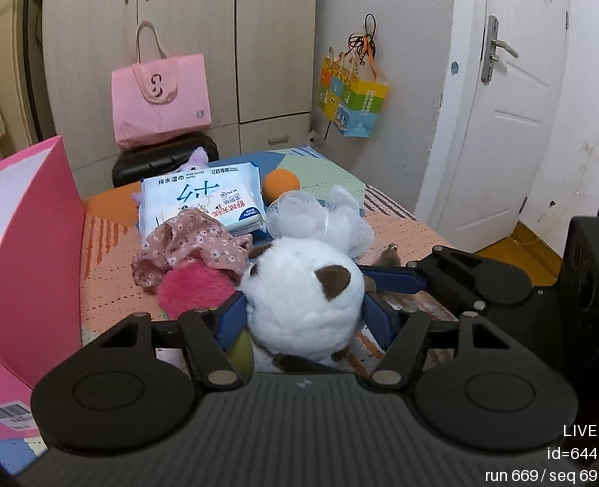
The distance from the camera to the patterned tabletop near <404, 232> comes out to 28.4cm.
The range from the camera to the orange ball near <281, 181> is 28.5cm.
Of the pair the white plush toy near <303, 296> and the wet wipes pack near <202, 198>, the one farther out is the wet wipes pack.
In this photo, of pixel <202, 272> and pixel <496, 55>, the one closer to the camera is pixel <202, 272>.
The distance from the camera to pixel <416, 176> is 76.7cm.
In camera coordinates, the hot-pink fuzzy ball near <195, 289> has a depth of 16.0cm.
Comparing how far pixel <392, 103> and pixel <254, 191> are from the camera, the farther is pixel <392, 103>.
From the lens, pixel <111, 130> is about 75.1cm away.
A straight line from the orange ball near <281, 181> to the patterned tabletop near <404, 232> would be 14.1cm long.
